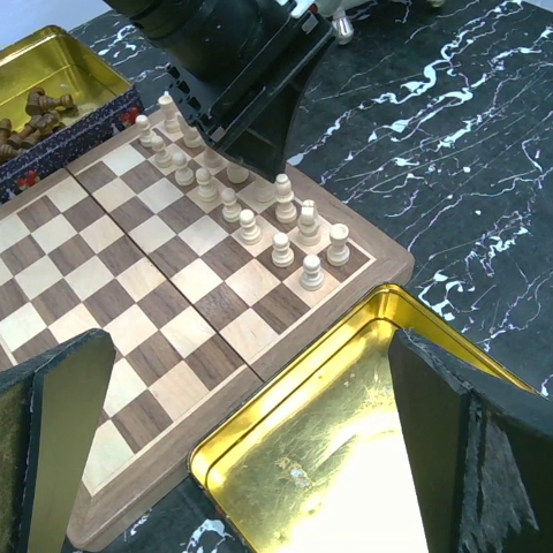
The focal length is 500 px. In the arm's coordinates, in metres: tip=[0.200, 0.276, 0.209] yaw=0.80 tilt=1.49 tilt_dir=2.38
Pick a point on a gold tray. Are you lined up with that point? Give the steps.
Gold tray: pixel (302, 471)
Where the gripper would land if lowered vertically: (298, 488)
Offset right in the picture ≈ 0.002 m
Offset up in the picture ≈ 0.011 m
Picture right, in the arm's axes = (cos(yaw), sin(yaw)) = (cos(0.80), sin(0.80)) = (0.697, 0.717)
Picture up, in the arm's axes = (-sin(yaw), cos(yaw)) = (-0.717, 0.697)
Move = offset right · picture right + offset up · picture up = 0.002 · (0.697, 0.717) + 0.011 · (-0.717, 0.697) = (-0.006, 0.009) m
Goal = tip + move = (0.200, 0.276) + (-0.006, 0.009) = (0.194, 0.285) m
Length of the move = √((-0.006)² + 0.009²) = 0.011 m
Lined up (within 0.02 m)? 0.011 < 0.02, so yes
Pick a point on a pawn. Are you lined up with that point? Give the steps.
Pawn: pixel (230, 206)
Where the gripper would land if lowered vertically: (298, 488)
Offset right in the picture ≈ -0.041 m
Offset up in the picture ≈ 0.201 m
Picture right, in the arm's axes = (cos(yaw), sin(yaw)) = (cos(0.80), sin(0.80)) = (0.697, 0.717)
Picture up, in the arm's axes = (-sin(yaw), cos(yaw)) = (-0.717, 0.697)
Move = offset right · picture right + offset up · picture up = -0.041 · (0.697, 0.717) + 0.201 · (-0.717, 0.697) = (-0.173, 0.111) m
Goal = tip + move = (0.200, 0.276) + (-0.173, 0.111) = (0.027, 0.387) m
Length of the move = √((-0.173)² + 0.111²) = 0.206 m
Lined up (within 0.02 m)? 0.206 ≥ 0.02, so no
